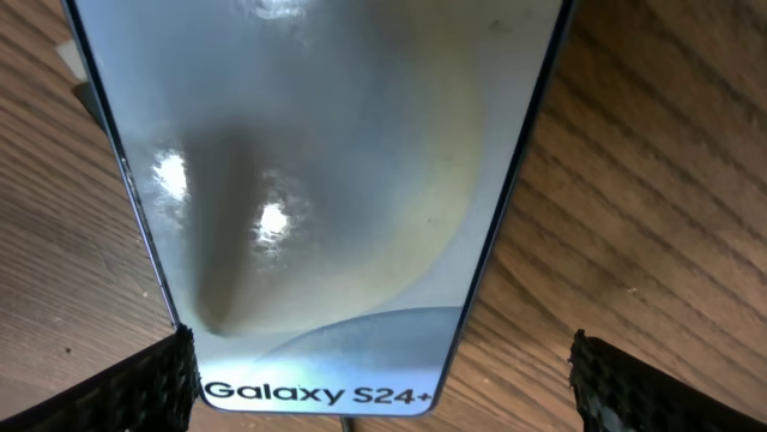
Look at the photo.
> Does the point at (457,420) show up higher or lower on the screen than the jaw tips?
lower
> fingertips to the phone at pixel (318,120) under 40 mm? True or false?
false
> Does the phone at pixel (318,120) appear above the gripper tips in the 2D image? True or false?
true
